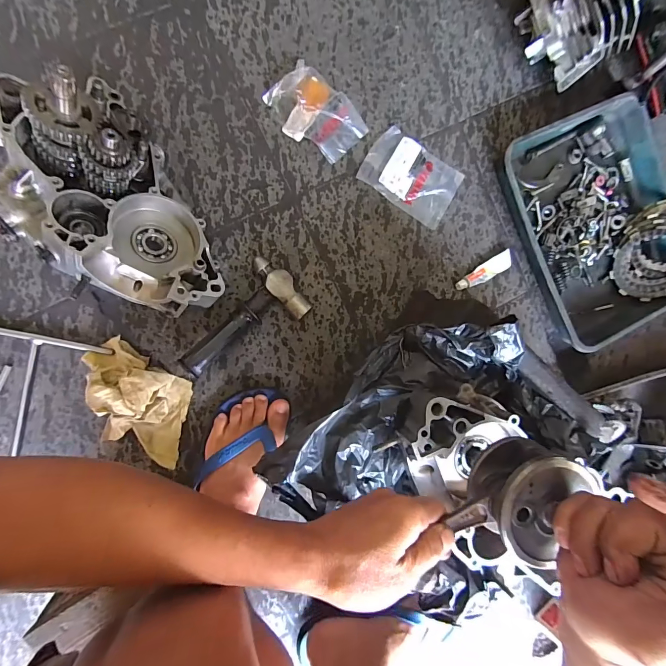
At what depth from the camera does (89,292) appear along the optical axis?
19.08 inches

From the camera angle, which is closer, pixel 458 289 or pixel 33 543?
pixel 33 543

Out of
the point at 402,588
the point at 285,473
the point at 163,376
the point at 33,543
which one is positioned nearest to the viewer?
the point at 33,543

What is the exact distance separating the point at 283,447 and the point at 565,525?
10.40 inches

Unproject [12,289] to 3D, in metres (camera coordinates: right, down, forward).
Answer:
(-0.425, -0.057, 0.468)

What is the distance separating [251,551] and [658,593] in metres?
0.24

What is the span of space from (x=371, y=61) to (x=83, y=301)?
546 mm

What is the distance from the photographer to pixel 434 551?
0.27m

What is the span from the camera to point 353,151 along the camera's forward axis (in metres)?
0.54

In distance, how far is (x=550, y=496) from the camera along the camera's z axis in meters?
0.28

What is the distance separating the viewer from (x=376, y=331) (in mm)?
556

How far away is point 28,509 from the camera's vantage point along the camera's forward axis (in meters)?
0.19

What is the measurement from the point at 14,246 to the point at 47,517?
43.3 centimetres

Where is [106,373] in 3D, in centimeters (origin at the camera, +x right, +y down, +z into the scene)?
(-30.5, 5.5, 47.5)

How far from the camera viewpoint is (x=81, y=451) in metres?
0.49

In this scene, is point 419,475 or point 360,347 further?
point 360,347

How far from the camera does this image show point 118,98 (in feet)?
1.41

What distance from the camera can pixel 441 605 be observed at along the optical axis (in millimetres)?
440

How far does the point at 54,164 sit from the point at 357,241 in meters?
0.38

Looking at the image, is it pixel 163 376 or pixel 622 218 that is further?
pixel 622 218

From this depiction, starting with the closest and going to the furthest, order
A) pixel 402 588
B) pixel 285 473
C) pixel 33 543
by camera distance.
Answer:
1. pixel 33 543
2. pixel 402 588
3. pixel 285 473

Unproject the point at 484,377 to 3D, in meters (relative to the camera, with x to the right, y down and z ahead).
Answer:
(0.206, 0.060, 0.482)

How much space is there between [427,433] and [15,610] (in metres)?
0.62
